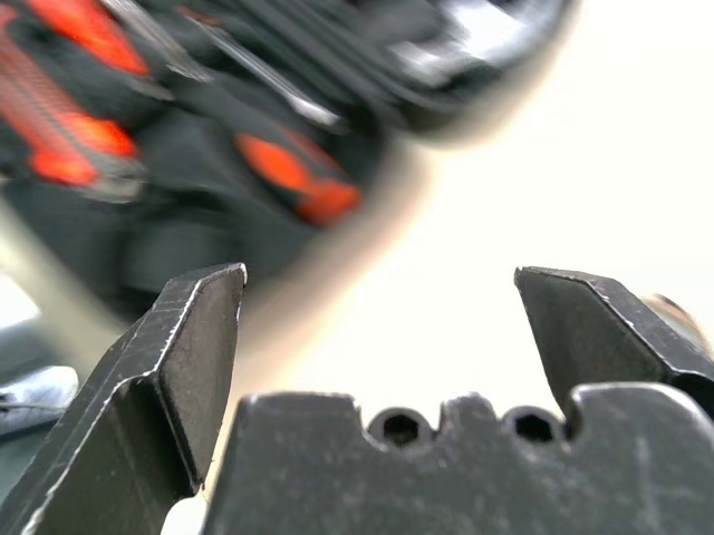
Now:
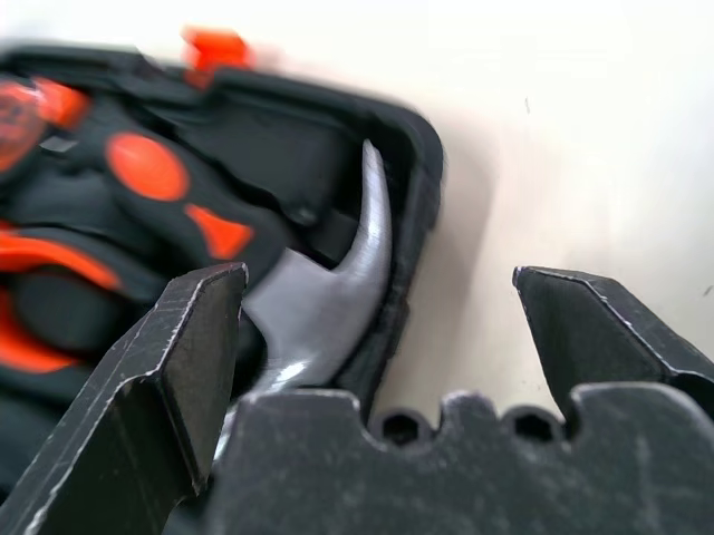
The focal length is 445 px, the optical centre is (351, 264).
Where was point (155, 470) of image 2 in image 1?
on the gripper
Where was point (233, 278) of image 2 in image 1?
on the gripper
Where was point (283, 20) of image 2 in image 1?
out of view
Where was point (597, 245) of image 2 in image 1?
[638, 92]
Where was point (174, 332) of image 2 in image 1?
on the gripper
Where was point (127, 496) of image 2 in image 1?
on the gripper
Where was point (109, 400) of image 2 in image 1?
on the gripper
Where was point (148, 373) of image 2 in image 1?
on the gripper
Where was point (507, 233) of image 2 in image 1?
[591, 69]
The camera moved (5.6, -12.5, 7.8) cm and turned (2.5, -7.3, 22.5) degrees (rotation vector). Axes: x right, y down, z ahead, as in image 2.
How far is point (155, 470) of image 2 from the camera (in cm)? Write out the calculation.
Same point in image 1: it moves with the camera, so can't triangulate
Depth by eye ~ 6.0 cm
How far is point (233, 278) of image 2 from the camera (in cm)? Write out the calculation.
Same point in image 1: it moves with the camera, so can't triangulate
Depth by eye ~ 9.4 cm
